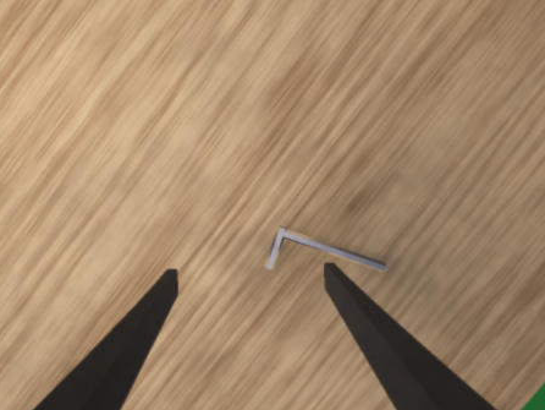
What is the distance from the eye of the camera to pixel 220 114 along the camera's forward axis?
17.5 centimetres

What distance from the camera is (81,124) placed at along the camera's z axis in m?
0.172

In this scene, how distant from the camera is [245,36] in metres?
0.169

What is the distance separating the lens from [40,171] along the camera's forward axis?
175mm

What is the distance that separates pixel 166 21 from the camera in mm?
166

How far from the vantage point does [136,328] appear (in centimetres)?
8.0

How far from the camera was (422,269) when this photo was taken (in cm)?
19.5

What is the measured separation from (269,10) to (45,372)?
26.9cm

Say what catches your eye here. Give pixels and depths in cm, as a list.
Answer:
- hex key (319, 246): 18.4 cm

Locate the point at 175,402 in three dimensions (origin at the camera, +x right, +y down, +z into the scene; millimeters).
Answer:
(-63, 124, 199)

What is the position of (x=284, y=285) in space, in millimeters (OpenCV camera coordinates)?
(7, 49, 192)

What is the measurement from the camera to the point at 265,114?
177 mm

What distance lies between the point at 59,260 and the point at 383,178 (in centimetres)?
20.9

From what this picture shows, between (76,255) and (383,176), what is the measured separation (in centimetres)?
19.8
